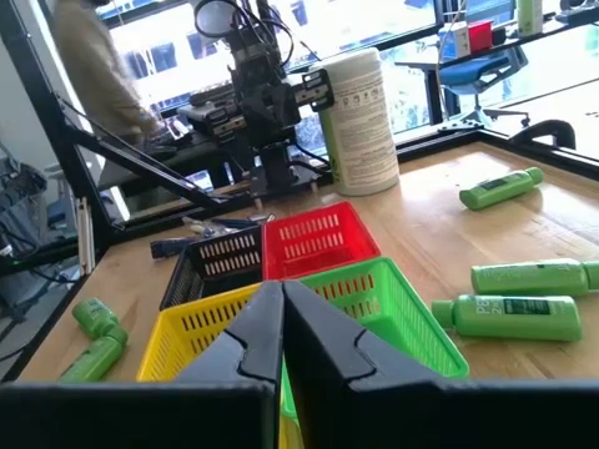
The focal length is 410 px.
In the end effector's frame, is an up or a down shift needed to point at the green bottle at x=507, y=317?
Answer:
down
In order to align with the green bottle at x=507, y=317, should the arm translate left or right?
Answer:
right
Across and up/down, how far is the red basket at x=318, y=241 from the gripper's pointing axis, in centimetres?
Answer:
right by 7.9 cm and down by 14.6 cm
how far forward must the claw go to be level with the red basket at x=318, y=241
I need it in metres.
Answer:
0.381 m
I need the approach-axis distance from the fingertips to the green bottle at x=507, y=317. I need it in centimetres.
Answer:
16.4 cm
